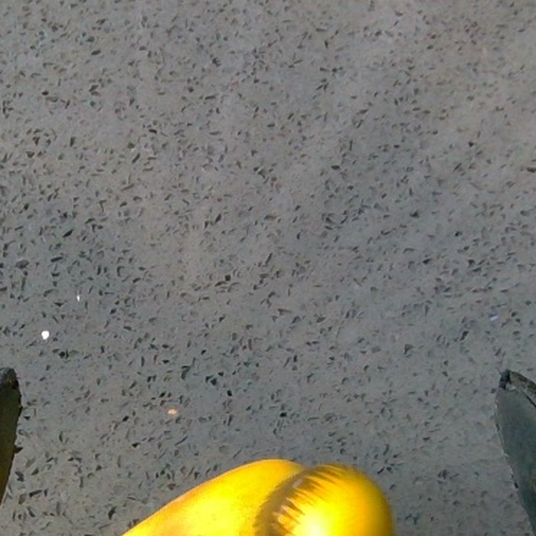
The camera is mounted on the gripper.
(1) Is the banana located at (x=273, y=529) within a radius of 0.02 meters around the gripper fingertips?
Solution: nope
